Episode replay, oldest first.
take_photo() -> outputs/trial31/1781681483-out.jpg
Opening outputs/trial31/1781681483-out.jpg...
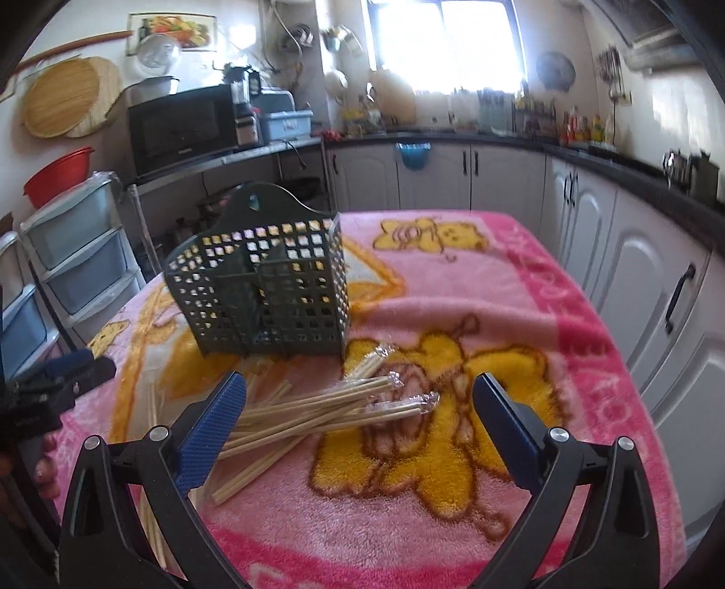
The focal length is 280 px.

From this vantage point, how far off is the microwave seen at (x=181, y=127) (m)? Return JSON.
{"result_m": 0.646}
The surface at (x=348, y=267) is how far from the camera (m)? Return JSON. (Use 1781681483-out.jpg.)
{"result_m": 0.423}
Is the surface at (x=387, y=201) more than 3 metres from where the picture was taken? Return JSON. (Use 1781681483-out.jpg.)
{"result": false}
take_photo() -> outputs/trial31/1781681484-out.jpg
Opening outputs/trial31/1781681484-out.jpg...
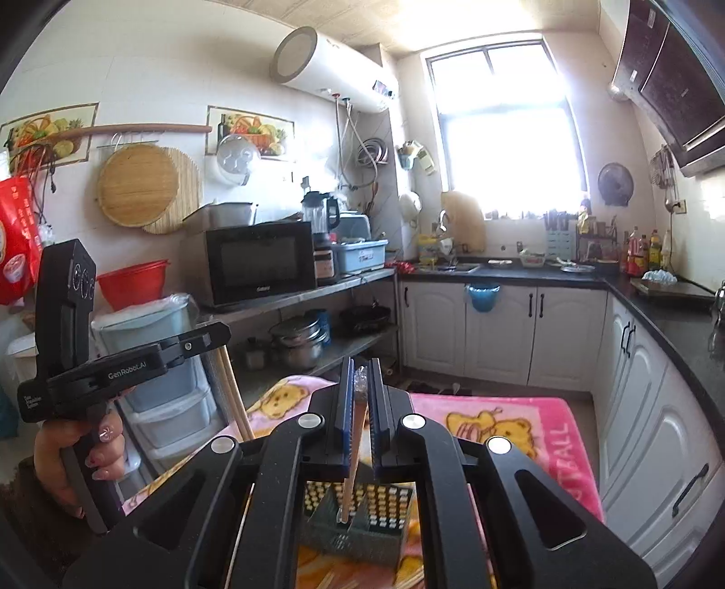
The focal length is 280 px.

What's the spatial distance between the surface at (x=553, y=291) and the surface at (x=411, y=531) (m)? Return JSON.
{"result_m": 1.321}
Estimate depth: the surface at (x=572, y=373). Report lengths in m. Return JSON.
{"result_m": 1.164}
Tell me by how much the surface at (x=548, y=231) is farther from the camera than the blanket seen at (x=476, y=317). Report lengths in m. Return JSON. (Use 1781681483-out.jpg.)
{"result_m": 0.829}
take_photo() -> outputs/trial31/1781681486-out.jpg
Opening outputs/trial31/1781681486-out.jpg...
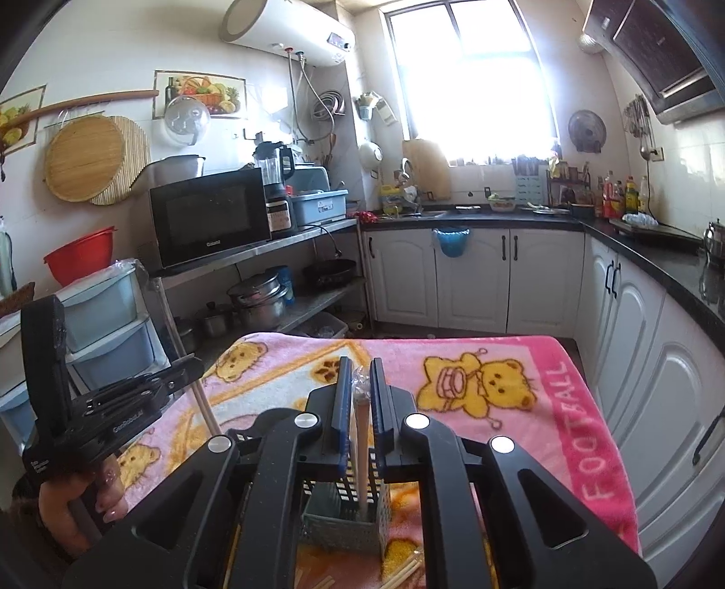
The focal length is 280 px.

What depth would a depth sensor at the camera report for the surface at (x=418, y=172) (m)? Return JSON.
{"result_m": 1.787}
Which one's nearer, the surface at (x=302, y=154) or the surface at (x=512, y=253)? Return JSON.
{"result": "surface at (x=512, y=253)"}
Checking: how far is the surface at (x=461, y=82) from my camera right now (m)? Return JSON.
{"result_m": 1.496}
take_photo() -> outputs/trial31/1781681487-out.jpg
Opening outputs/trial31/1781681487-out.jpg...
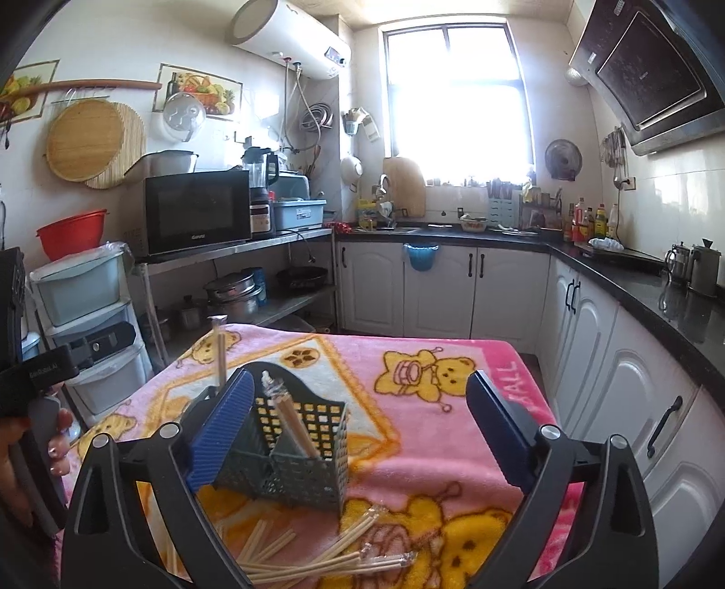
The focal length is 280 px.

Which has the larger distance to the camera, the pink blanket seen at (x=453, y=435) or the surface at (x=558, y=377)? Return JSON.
{"result": "surface at (x=558, y=377)"}
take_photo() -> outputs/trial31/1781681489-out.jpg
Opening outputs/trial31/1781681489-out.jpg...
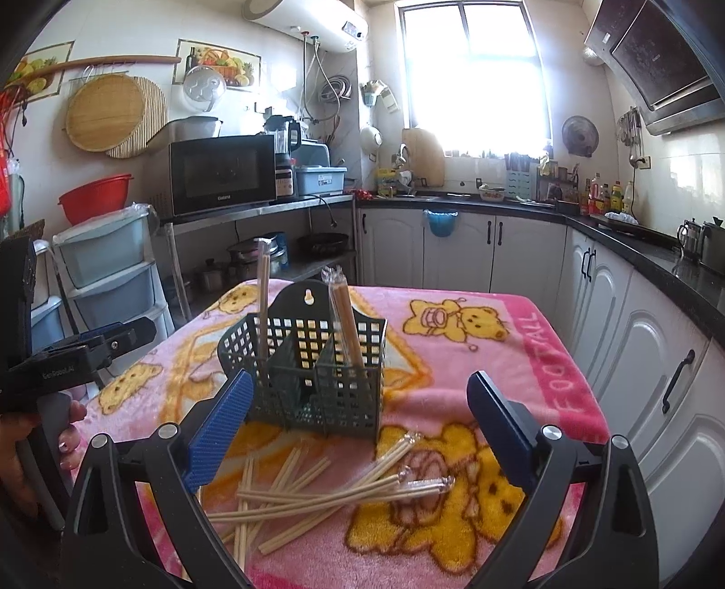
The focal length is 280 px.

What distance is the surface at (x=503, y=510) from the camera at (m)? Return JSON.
{"result_m": 0.179}
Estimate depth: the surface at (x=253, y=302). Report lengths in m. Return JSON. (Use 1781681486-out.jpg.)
{"result_m": 1.026}
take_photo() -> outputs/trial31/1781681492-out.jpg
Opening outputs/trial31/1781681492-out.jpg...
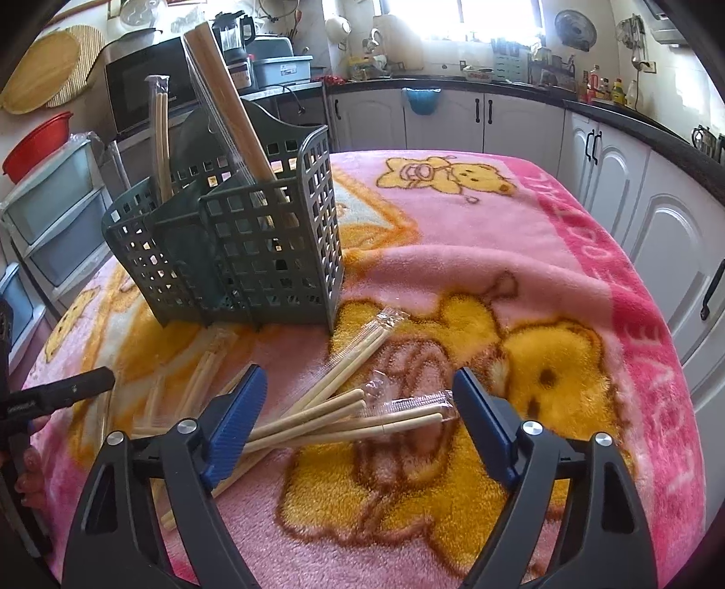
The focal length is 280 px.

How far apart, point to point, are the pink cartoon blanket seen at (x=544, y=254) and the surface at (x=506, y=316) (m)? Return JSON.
{"result_m": 0.103}
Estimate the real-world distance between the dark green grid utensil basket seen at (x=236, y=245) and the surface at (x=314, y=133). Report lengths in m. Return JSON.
{"result_m": 0.078}
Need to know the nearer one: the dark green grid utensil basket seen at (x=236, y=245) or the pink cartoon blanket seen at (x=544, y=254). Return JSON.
{"result": "dark green grid utensil basket"}
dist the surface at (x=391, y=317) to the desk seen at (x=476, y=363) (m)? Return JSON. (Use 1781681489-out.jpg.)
{"result_m": 0.210}
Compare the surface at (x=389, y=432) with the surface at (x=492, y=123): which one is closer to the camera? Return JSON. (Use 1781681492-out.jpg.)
{"result": "surface at (x=389, y=432)"}
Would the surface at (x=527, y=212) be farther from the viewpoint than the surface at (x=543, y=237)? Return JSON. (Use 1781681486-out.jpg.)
{"result": true}
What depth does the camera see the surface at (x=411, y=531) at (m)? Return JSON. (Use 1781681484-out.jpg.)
{"result_m": 0.296}
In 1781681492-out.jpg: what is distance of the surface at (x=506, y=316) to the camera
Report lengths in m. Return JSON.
{"result_m": 0.179}
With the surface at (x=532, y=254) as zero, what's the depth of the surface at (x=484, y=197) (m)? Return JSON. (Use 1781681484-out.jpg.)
{"result_m": 0.354}
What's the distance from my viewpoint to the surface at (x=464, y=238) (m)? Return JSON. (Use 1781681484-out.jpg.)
{"result_m": 1.901}
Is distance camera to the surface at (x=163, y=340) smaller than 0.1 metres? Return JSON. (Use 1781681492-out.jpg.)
{"result": false}
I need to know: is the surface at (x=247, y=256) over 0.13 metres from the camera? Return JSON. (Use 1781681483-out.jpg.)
{"result": true}
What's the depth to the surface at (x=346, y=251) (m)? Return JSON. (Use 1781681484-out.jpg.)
{"result_m": 1.416}
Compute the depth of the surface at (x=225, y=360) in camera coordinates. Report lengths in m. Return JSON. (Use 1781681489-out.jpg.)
{"result_m": 0.274}
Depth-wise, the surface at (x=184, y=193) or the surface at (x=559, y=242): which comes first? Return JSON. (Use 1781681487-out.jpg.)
{"result": "surface at (x=184, y=193)"}
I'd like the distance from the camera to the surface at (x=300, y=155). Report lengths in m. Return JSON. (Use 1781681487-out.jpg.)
{"result_m": 1.789}
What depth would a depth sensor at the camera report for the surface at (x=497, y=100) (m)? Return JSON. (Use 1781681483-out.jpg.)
{"result_m": 1.352}
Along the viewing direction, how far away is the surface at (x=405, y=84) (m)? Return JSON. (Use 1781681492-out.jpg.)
{"result_m": 1.070}
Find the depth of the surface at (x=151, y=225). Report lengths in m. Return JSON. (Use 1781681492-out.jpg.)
{"result_m": 0.139}
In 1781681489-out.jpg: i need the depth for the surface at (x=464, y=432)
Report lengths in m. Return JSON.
{"result_m": 0.282}
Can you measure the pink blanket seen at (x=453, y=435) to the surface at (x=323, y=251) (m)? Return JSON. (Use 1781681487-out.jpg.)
{"result_m": 1.502}
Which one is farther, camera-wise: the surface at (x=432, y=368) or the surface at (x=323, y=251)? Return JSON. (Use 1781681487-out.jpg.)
{"result": "surface at (x=323, y=251)"}
